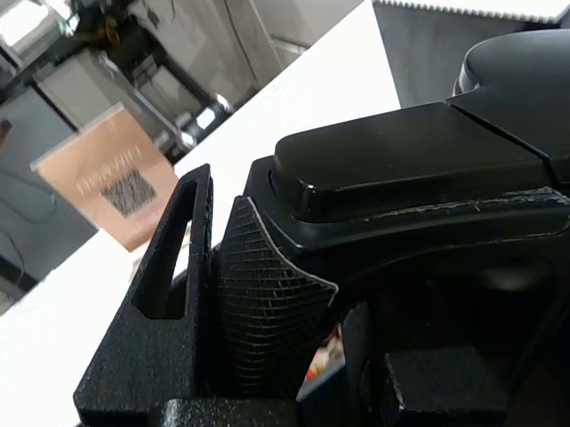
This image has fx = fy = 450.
Prompt: Range to point (78, 194) in centimeters?
Response: 41cm

Prompt: Guess how far point (51, 120) is from the lens. Give it in centimeters.
Response: 149cm

Prompt: Give the range difference of point (146, 63) relative to point (83, 313). Give it in centimeters.
Response: 80cm

Prompt: Which is farther from the spot the photo was taken from, point (120, 210) or point (275, 37)?
Response: point (275, 37)

Prompt: Could you work out the distance between point (78, 194) and point (146, 63) in centimeters?
Response: 98cm

